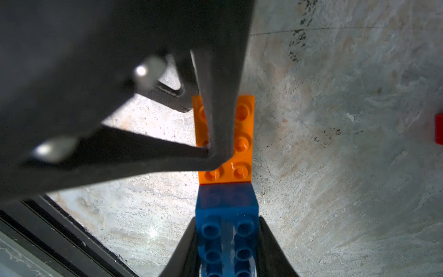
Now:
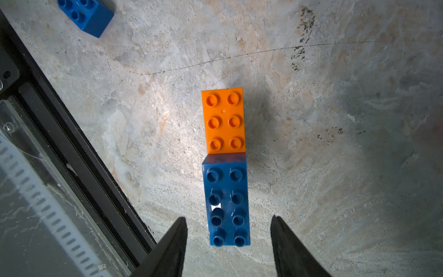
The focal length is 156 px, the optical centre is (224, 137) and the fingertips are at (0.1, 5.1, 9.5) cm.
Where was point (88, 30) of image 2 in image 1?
out of view
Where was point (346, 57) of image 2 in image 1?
[351, 46]
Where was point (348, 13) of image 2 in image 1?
out of view
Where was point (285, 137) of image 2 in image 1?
[280, 141]
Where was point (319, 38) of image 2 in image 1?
[323, 20]
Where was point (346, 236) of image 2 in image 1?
[335, 233]
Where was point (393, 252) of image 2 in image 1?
[374, 241]
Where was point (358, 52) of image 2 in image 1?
[364, 40]
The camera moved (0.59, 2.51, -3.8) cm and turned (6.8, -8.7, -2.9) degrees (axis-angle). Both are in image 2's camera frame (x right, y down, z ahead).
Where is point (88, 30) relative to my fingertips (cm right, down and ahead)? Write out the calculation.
Same point in image 1: out of view, so can't triangulate
Depth ≈ 16.1 cm
Right of the camera ≈ -14.1 cm
Down from the camera ≈ -10.3 cm
Offset = (right, down, depth) − fingertips = (-14.1, -10.3, 16.1) − (0.1, 5.1, 9.5) = (-14.2, -15.4, 6.6) cm
Between the fingers? no
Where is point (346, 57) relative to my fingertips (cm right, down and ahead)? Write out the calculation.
Same point in image 1: (351, 46)
Lens distortion: small
Without the rotation = (351, 46) rotated by (-6.8, 8.7, 2.9) degrees = (391, 65)
Disparity in x = 391 − 346 = 45 px
Pixels from centre = 391 − 224 = 167 px
Depth = (focal length × move right − pixels from centre × move ahead) / disparity = (156 × 0.59 − 167 × (-3.8)) / 45 = (92.04 − (-634.6)) / 45 = 726.64 / 45 = 16.1 cm
Right of the camera ≈ 12.6 cm
Down from the camera ≈ -7.7 cm
Offset = (right, down, depth) − fingertips = (12.6, -7.7, 16.1) − (0.1, 5.1, 9.5) = (12.5, -12.8, 6.6) cm
Between the fingers? no
